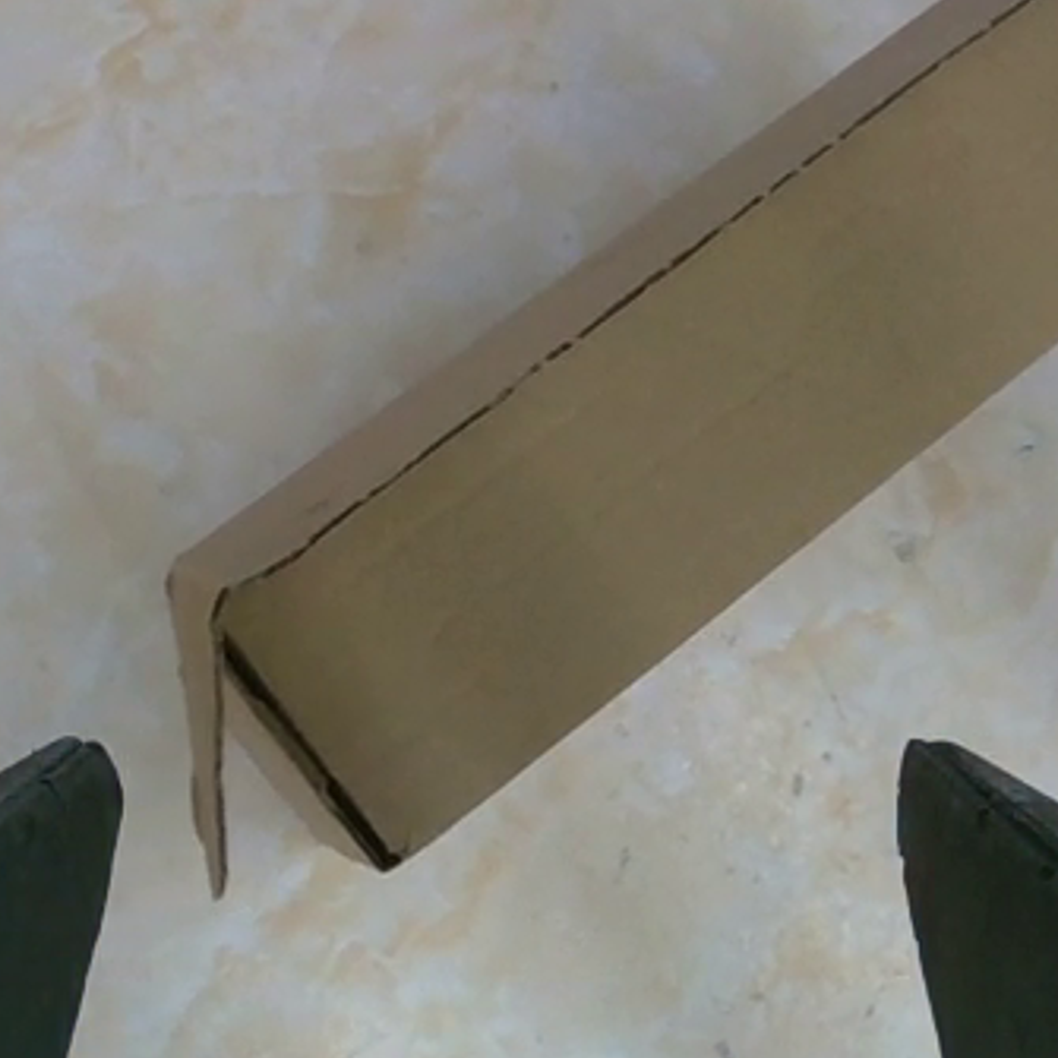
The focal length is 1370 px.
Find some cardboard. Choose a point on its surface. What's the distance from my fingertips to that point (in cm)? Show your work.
Where the fingertips would meet: pixel (502, 781), depth ≈ 14.9 cm
Cardboard: pixel (532, 525), depth ≈ 23.5 cm
Ahead = object depth - fingertip depth = 23.5 - 14.9 = 8.6 cm
Right of the fingertips ≈ 0.5 cm
Down from the fingertips ≈ -3.3 cm
Straight-line distance = sqrt(ahead^2 + right^2 + down^2) = sqrt(8.6^2 + 0.5^2 + (-3.3)^2) = 9.2 cm
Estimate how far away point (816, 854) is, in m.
0.42
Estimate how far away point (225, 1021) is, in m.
0.39
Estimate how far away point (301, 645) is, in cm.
22.5
